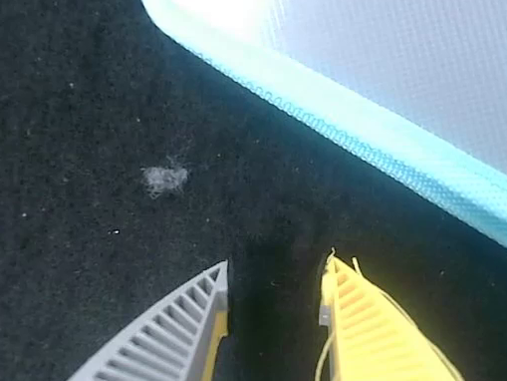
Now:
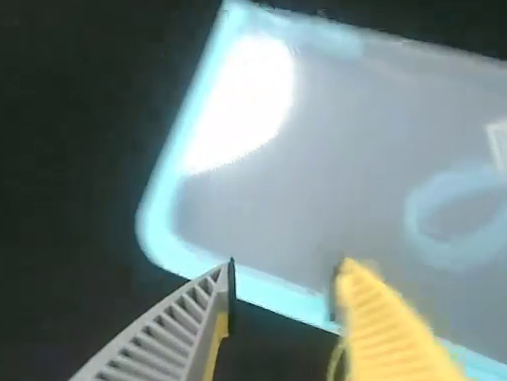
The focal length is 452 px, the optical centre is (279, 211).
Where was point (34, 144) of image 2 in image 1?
out of view
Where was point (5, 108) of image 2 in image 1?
out of view
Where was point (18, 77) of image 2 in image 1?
out of view
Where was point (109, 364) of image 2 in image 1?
on the gripper
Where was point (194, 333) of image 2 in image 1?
on the gripper
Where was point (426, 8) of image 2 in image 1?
out of view
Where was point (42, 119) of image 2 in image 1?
out of view
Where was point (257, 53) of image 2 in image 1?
out of view
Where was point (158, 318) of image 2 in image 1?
on the gripper
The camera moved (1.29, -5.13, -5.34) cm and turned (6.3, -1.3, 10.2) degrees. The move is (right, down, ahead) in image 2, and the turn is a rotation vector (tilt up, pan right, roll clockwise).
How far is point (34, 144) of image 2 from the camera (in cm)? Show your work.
Match in image 1: out of view, so can't triangulate
Estimated depth ≈ 22.3 cm
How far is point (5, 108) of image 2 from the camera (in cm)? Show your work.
Match in image 1: out of view, so can't triangulate
Estimated depth ≈ 22.8 cm
